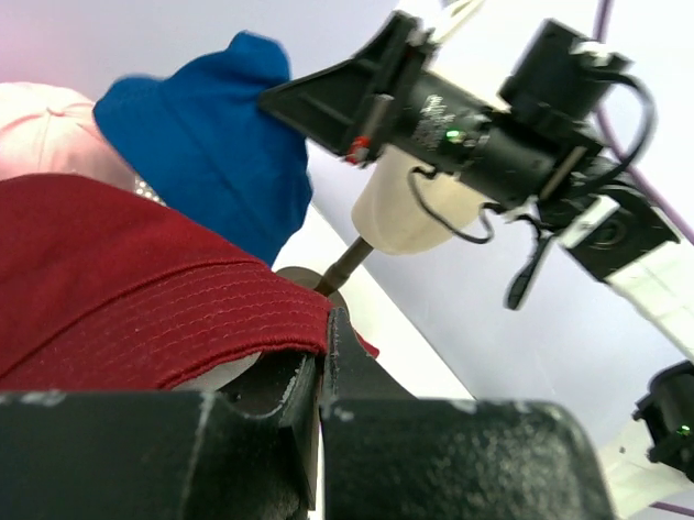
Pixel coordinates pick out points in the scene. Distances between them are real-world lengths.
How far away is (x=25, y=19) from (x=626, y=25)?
0.72 m

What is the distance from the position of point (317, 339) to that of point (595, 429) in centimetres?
87.3

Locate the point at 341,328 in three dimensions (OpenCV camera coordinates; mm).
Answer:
(-2, 19, 119)

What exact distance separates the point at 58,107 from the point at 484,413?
52.8 cm

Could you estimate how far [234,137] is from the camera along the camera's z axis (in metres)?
0.31

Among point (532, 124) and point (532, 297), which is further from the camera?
point (532, 297)

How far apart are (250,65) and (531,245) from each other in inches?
24.60

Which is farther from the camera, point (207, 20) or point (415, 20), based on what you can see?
point (207, 20)

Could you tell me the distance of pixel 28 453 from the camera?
0.098 ft

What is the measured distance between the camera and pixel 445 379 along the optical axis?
0.82 meters

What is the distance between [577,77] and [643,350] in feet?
2.09

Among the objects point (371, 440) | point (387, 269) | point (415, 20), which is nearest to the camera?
point (371, 440)

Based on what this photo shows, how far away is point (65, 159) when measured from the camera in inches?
16.07

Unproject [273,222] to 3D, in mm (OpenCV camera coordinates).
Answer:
(-59, -30, 345)

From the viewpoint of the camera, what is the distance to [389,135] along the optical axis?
30.0 cm

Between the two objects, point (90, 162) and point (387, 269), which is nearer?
point (90, 162)

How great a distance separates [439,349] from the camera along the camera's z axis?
0.93 metres

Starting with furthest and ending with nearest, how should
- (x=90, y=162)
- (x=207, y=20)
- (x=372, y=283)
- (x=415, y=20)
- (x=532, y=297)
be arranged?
1. (x=372, y=283)
2. (x=532, y=297)
3. (x=207, y=20)
4. (x=90, y=162)
5. (x=415, y=20)

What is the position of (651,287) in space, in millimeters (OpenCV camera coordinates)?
(217, 20, 306)

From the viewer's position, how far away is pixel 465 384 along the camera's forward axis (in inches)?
35.77

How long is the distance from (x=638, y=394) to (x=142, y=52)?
0.92 meters

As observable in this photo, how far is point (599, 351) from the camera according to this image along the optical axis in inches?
29.60

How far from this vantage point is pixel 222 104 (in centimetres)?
30.9
